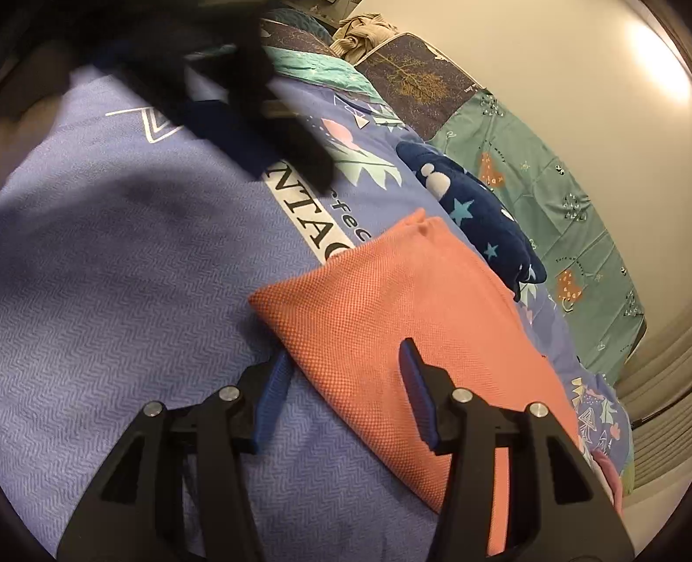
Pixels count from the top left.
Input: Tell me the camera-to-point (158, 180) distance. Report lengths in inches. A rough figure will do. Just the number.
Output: 5
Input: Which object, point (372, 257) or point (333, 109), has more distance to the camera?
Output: point (333, 109)
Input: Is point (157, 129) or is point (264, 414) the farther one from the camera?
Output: point (157, 129)
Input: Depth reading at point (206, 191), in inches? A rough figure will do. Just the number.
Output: 5
